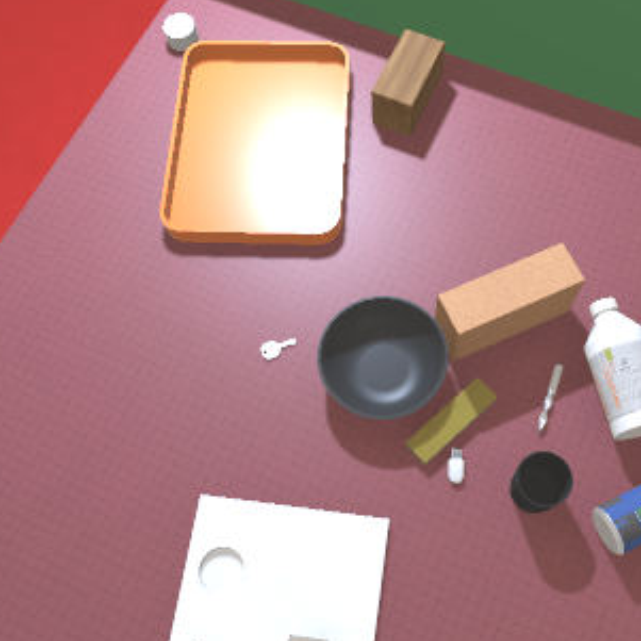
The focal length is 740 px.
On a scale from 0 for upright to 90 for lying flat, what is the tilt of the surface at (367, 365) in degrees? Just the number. 90
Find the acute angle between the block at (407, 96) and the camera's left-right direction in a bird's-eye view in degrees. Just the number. 64
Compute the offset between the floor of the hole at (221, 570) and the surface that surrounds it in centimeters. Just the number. 0.8
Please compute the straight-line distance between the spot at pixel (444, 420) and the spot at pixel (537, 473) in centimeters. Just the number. 11.7
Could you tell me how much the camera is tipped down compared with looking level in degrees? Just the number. 66
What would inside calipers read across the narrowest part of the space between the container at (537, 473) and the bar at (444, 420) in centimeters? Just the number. 7.3
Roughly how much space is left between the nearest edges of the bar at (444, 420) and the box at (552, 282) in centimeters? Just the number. 3.3
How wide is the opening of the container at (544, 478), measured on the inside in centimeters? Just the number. 5.4
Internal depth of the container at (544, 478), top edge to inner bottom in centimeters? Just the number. 5.9
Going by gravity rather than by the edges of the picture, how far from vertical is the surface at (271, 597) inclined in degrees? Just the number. 90
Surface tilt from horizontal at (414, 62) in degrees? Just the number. 0
